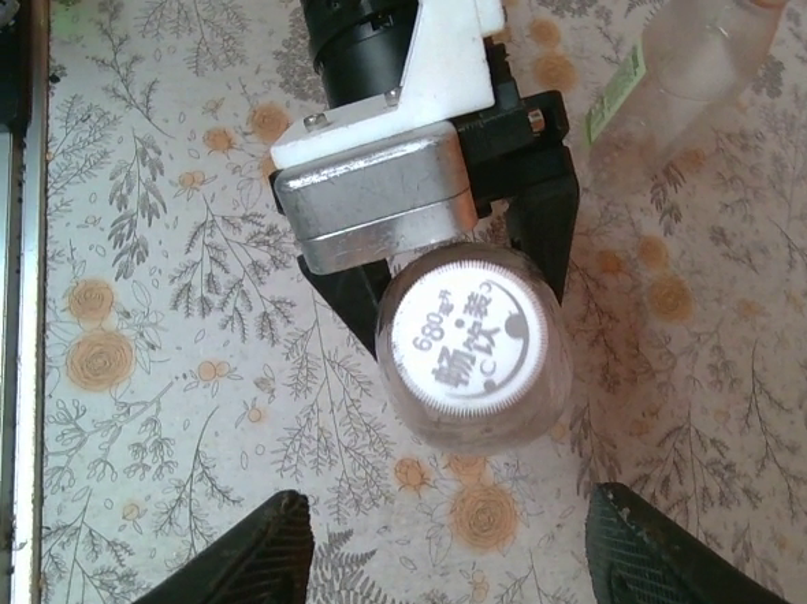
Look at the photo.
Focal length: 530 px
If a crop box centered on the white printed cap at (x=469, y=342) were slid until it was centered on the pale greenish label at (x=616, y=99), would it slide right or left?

right

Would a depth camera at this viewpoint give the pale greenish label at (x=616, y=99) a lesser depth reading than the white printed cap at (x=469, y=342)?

no

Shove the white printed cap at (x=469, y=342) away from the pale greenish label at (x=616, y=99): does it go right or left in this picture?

left

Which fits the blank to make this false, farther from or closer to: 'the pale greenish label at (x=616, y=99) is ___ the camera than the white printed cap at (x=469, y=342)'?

closer to

